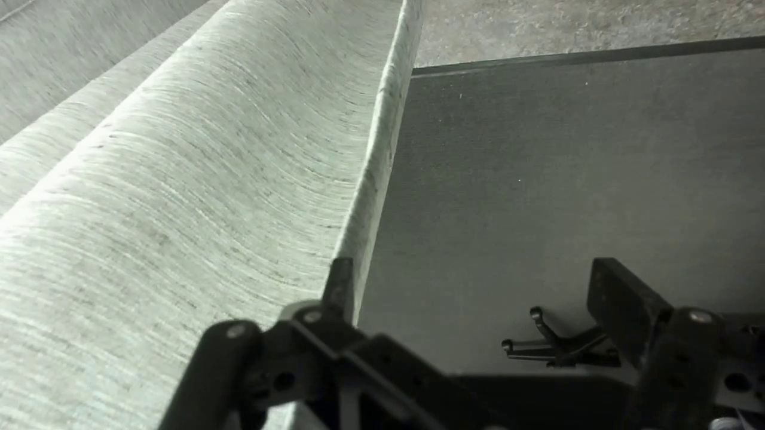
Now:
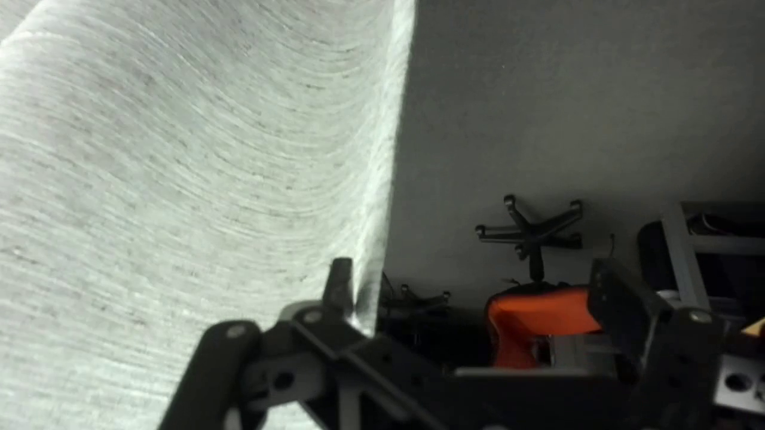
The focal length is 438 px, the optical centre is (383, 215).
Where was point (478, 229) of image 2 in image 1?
[505, 344]
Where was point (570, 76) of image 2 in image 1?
[587, 188]
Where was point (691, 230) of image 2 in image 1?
hidden
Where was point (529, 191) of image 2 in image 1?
[557, 303]
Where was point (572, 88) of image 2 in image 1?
[590, 200]
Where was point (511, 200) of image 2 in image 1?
[538, 313]
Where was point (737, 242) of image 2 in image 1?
out of view
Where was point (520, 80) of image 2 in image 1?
[537, 193]
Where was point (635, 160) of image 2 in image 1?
[666, 270]
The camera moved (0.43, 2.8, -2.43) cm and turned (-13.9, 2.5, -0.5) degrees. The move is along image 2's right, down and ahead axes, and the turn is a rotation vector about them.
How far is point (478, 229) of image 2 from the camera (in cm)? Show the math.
Match in image 1: (505, 344)
Lens distortion: small
Corrected for the turn = (505, 344) rotated by (13.9, -2.5, 0.5) degrees = (480, 234)
Shift in y = 234 - 229 = 5 px, too small to triangulate
Depth by eye: about 269.6 cm
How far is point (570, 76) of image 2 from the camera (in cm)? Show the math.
Match in image 1: (587, 188)
Lens distortion: small
Corrected for the turn = (587, 188) rotated by (13.9, -2.5, 0.5) degrees = (573, 81)
Shift in y = 81 - 76 = 5 px, too small to triangulate
Depth by eye: about 172.5 cm
